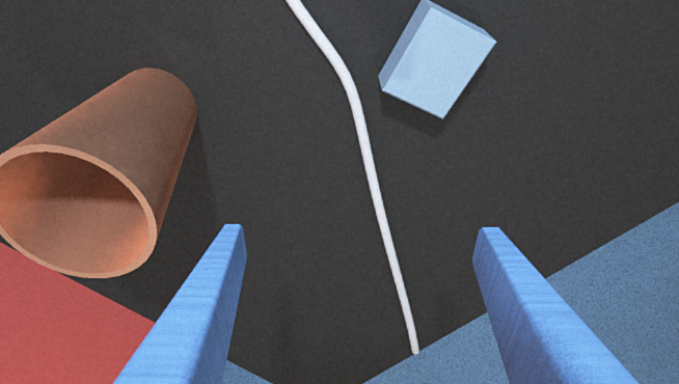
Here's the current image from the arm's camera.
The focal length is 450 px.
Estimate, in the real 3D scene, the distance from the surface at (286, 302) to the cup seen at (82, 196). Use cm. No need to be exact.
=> About 19 cm.
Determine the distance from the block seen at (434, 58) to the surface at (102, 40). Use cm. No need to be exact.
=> About 18 cm.
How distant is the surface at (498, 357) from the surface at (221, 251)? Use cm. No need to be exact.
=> About 207 cm.
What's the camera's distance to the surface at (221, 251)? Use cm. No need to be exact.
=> About 14 cm.
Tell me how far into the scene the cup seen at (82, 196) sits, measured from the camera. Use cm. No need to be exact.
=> About 21 cm.
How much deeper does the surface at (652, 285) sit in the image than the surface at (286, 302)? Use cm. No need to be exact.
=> About 136 cm.
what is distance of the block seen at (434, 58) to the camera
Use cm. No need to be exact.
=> About 22 cm.
